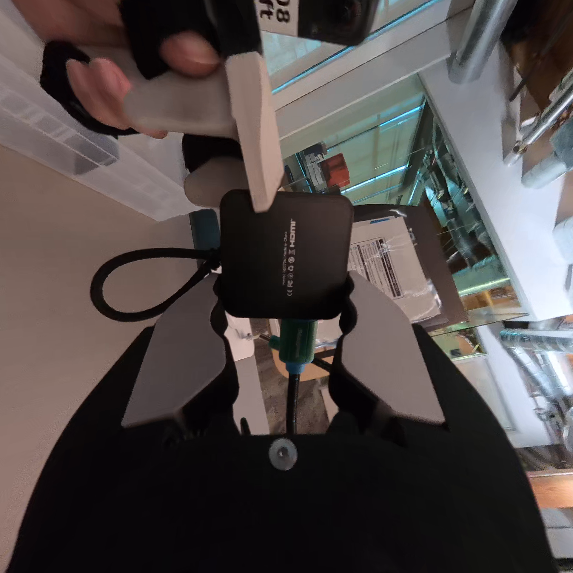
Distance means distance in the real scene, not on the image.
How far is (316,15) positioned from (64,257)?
325 millimetres

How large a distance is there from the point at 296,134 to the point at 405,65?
1382 millimetres

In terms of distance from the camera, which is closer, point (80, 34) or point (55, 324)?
point (80, 34)

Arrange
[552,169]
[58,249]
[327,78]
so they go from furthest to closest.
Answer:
[327,78]
[552,169]
[58,249]

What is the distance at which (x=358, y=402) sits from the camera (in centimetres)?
6.8

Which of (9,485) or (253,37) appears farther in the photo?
(9,485)

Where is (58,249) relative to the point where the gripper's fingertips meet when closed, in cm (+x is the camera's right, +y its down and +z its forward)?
(-25.3, -3.4, 12.3)

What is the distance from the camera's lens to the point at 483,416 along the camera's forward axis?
0.060 meters

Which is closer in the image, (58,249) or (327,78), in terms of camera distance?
(58,249)

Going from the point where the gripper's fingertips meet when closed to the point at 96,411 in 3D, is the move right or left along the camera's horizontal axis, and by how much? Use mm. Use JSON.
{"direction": "left", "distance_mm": 48}

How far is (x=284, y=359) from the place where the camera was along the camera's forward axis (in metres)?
0.127

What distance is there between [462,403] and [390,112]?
4.770 meters

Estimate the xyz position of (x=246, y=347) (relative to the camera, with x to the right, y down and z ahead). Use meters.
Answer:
(-0.098, 0.149, 0.591)

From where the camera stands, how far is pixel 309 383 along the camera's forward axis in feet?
11.486

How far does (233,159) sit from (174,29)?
6.5cm

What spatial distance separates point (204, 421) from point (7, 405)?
252 mm

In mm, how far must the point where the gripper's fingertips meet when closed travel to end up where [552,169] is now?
3036

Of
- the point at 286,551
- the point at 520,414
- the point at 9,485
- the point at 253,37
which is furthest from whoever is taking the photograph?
the point at 520,414

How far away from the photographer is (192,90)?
95 mm

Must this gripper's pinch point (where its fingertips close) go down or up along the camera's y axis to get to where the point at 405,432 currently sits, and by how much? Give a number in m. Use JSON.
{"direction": "down", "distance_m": 0.042}

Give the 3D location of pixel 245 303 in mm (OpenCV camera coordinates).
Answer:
(-19, 8, 115)

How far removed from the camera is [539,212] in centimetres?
223.3

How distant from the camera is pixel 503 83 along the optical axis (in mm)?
2462

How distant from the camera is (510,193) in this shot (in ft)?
7.627

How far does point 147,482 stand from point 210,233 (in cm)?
59.1

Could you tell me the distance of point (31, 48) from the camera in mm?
303

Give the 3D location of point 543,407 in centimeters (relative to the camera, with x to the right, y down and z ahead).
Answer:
(321.2, 151.2, 300.4)
